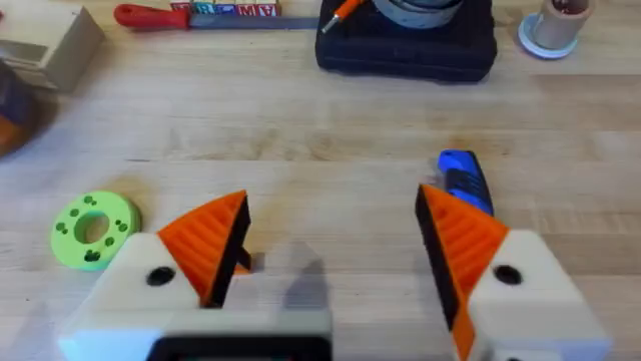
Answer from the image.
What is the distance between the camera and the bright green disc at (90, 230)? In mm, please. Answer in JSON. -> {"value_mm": 415}
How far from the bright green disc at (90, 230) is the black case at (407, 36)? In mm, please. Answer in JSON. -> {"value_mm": 441}
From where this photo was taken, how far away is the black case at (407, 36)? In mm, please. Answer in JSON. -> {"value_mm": 461}
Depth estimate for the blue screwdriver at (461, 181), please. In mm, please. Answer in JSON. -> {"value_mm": 407}
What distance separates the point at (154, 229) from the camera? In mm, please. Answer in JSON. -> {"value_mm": 421}
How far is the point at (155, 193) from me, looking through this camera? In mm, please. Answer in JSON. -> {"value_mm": 438}
